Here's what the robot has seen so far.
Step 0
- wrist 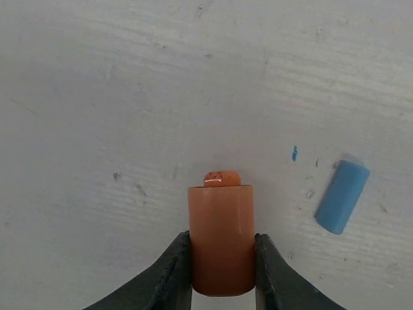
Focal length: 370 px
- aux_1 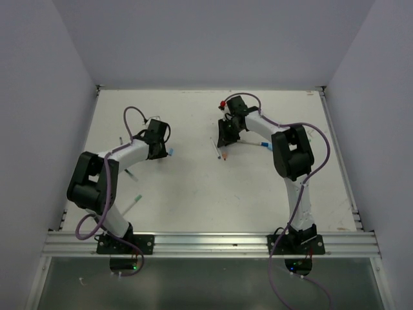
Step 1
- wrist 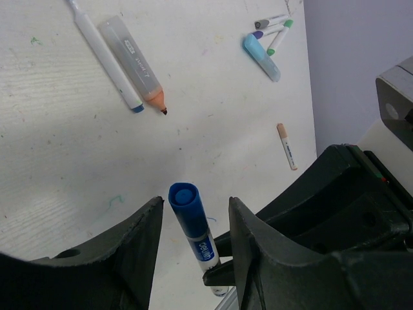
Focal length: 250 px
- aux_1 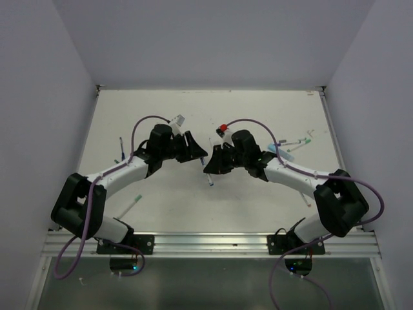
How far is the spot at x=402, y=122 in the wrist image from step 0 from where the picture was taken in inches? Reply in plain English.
The spot at x=402, y=122 in the wrist image from step 0 is at a depth of 5.9 in.

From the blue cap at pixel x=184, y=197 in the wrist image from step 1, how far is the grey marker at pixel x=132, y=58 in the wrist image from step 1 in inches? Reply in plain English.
The segment joining the blue cap at pixel x=184, y=197 in the wrist image from step 1 and the grey marker at pixel x=132, y=58 in the wrist image from step 1 has a length of 6.7 in.

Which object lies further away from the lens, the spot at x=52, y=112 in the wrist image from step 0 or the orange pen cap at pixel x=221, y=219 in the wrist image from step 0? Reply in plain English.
When the spot at x=52, y=112 in the wrist image from step 0 and the orange pen cap at pixel x=221, y=219 in the wrist image from step 0 are compared by camera distance, the farther is the spot at x=52, y=112 in the wrist image from step 0.

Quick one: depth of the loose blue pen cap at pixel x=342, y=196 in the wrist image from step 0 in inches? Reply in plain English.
From where the picture was taken, the loose blue pen cap at pixel x=342, y=196 in the wrist image from step 0 is about 5.9 in away.

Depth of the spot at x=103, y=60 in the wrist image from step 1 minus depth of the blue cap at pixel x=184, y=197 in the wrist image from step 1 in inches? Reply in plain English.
How much farther the spot at x=103, y=60 in the wrist image from step 1 is than the blue cap at pixel x=184, y=197 in the wrist image from step 1 from the camera: 3.9 in.

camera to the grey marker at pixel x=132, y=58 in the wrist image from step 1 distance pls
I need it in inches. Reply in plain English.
The grey marker at pixel x=132, y=58 in the wrist image from step 1 lies at roughly 9.3 in from the camera.

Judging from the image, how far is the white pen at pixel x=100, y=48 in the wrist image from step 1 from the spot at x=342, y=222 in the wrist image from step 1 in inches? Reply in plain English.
The segment joining the white pen at pixel x=100, y=48 in the wrist image from step 1 and the spot at x=342, y=222 in the wrist image from step 1 has a length of 9.0 in.

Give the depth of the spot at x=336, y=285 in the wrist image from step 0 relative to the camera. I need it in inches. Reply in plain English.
The spot at x=336, y=285 in the wrist image from step 0 lies at roughly 6.4 in from the camera.

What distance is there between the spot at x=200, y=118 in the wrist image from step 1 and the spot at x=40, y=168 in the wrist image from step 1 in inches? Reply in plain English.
Straight-line distance, the spot at x=200, y=118 in the wrist image from step 1 to the spot at x=40, y=168 in the wrist image from step 1: 7.5 in.

